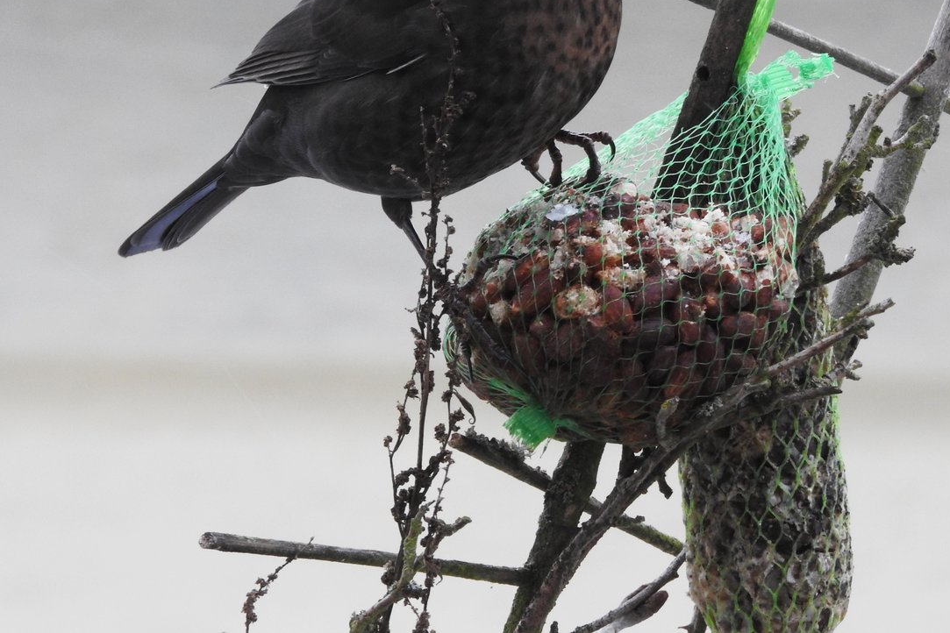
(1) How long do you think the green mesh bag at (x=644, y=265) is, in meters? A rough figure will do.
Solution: 0.14 meters
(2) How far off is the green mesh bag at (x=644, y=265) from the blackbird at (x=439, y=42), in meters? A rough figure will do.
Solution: 0.11 meters
